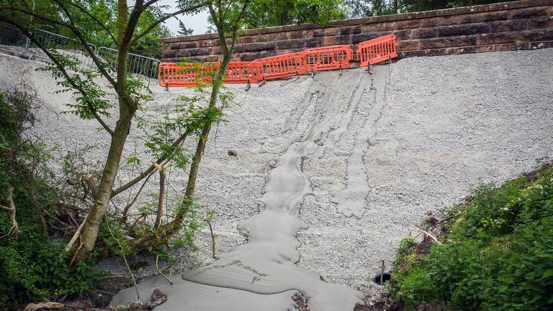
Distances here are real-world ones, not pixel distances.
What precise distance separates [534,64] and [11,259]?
499 inches

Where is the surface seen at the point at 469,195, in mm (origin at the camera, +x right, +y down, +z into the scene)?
(3496, 729, 7246)

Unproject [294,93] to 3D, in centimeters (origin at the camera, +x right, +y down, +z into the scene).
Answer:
(56, -196, 1256)

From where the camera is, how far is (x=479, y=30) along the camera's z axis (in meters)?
12.9

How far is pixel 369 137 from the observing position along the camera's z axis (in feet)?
31.9

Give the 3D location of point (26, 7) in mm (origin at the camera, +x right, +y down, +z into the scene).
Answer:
(-3179, -1891, 5094)

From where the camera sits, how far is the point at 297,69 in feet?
45.2

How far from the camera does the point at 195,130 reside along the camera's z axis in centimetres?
629

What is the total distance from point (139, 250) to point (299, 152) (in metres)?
4.58

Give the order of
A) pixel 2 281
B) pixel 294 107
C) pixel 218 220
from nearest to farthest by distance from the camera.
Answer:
pixel 2 281 → pixel 218 220 → pixel 294 107

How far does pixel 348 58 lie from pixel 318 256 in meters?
8.78

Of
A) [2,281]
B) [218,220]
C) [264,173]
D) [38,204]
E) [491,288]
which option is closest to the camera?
[491,288]

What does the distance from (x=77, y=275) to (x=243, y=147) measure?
554 centimetres

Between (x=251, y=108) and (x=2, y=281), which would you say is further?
(x=251, y=108)

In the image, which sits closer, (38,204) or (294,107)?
(38,204)

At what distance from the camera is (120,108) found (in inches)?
228

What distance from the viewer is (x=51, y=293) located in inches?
201

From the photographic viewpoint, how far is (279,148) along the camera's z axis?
9953mm

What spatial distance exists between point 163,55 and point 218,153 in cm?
839

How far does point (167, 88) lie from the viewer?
14047mm

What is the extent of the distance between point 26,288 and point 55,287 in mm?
361

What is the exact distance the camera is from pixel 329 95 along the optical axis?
39.4 feet

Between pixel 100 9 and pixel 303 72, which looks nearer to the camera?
pixel 100 9
